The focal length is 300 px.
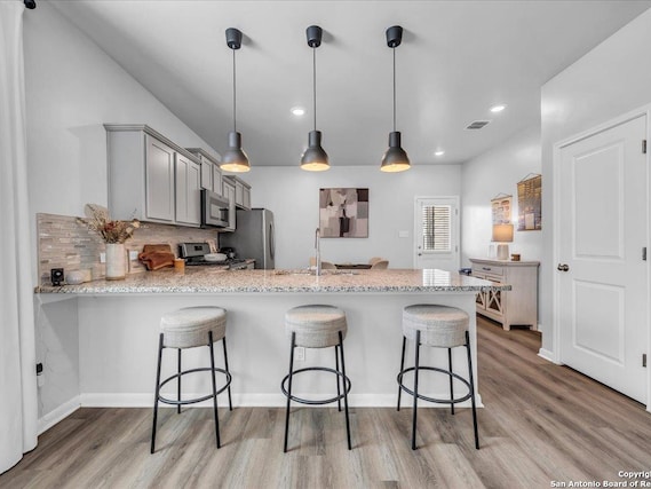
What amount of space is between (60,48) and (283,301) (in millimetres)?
2240

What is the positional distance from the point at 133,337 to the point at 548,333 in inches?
142

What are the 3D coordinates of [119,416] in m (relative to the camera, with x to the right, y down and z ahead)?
(-1.37, 1.14, 1.98)

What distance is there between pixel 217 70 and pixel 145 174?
1096mm

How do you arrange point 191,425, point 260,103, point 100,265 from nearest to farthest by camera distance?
point 191,425 < point 100,265 < point 260,103

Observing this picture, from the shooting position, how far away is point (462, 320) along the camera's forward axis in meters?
1.75

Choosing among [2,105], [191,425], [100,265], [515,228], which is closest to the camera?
[2,105]

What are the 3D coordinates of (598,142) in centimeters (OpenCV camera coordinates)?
(216, -81, 248)

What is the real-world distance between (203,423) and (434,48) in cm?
316

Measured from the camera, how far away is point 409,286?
1804mm

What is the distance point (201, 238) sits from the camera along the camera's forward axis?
4.34 m

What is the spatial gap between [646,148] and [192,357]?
343cm

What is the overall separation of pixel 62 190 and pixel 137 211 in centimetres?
49

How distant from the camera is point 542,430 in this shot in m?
1.88

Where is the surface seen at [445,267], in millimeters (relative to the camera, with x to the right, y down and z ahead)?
(2353, 453, 6070)

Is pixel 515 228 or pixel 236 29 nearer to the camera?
pixel 236 29

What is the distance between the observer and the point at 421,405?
2142 mm

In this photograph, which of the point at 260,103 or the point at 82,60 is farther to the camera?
the point at 260,103

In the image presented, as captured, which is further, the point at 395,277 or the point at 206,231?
the point at 206,231

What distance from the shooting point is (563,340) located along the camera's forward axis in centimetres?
283

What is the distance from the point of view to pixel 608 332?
95.8 inches

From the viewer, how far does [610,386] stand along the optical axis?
94.8 inches

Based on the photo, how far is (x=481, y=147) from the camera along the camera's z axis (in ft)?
16.3
